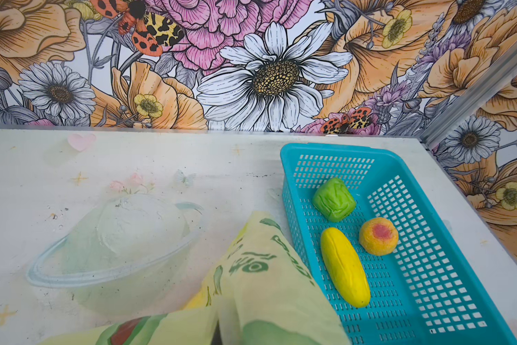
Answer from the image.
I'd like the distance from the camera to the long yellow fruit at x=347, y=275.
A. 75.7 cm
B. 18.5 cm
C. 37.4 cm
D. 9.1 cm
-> C
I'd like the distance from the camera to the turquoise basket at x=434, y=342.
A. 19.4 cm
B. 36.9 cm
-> B
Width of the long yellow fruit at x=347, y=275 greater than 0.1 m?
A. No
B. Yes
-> A
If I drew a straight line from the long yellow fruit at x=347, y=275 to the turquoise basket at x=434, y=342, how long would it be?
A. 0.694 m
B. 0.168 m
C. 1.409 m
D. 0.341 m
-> B
